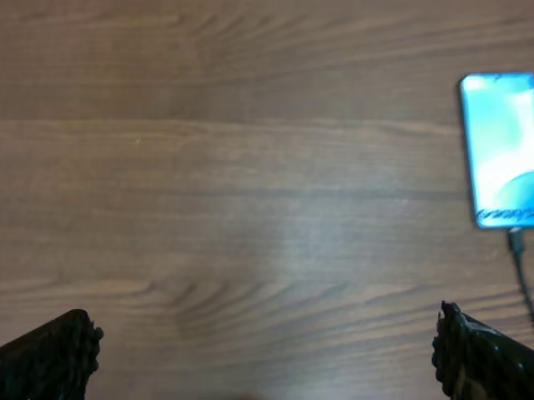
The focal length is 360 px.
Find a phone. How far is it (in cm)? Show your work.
Location: (506, 148)
Endpoints: (498, 73), (516, 227)
Apparent size = sqrt((516 - 498)^2 + (227 - 73)^2) = 155 px
Actual size: about 15.9 cm
Distance = focal length * actual size / apparent size = 360 * 15.9 / 155 = 36.9 cm
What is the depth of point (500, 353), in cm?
7.0
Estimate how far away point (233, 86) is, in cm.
37.7
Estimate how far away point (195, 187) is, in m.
0.360
